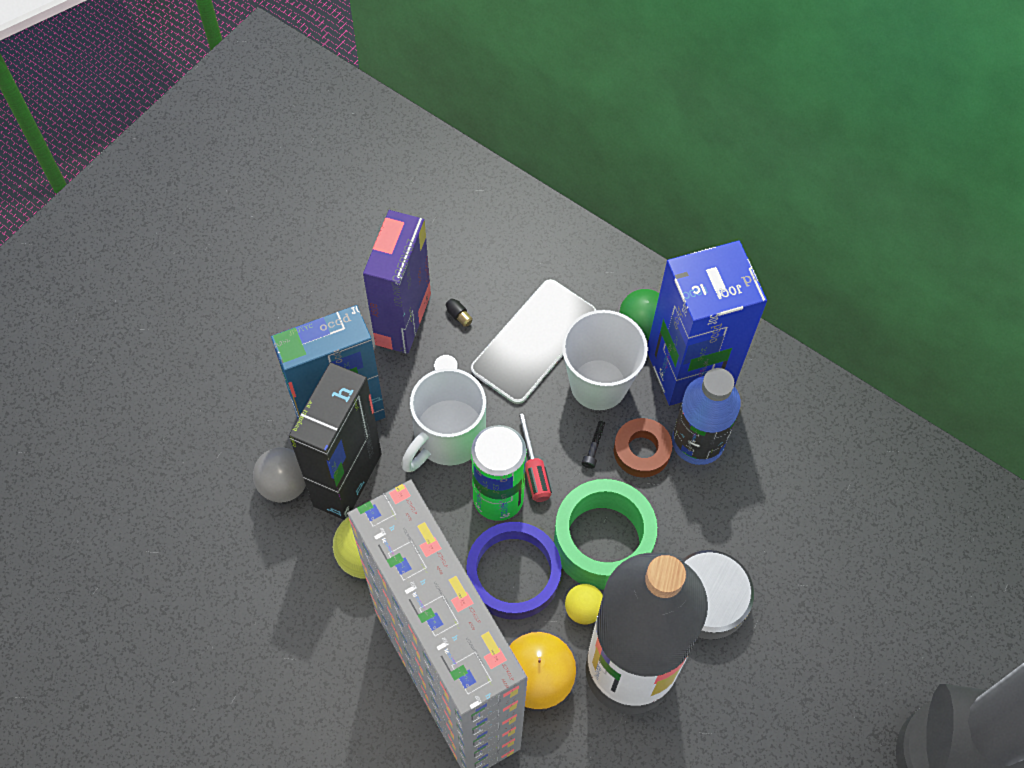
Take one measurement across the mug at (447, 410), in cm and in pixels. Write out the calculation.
Actual size ≈ 9.9 cm
Edges: (441, 463), (453, 369)
Apparent size = √((453 − 441)² + (463 − 369)²) = 95 px
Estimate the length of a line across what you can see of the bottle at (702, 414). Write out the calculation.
Actual size ≈ 5.6 cm
Edges: (680, 407), (733, 424)
Apparent size = √((733 − 680)² + (424 − 407)²) = 56 px
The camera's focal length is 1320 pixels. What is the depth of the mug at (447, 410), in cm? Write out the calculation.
Depth = focal length × actual size ÷ apparent size = 1320 × 9.9 ÷ 95 = 137.6 cm
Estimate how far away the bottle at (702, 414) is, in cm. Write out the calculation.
Depth = focal length × actual size ÷ apparent size = 1320 × 5.6 ÷ 56 = 132.0 cm
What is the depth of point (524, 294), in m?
1.498
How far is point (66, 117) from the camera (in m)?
2.651
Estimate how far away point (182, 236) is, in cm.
152.6
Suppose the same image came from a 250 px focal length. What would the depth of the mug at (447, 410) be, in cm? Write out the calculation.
Depth = focal length × actual size ÷ apparent size = 250 × 9.9 ÷ 95 = 26.1 cm
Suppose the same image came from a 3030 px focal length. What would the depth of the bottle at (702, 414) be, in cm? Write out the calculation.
Depth = focal length × actual size ÷ apparent size = 3030 × 5.6 ÷ 56 = 303.0 cm
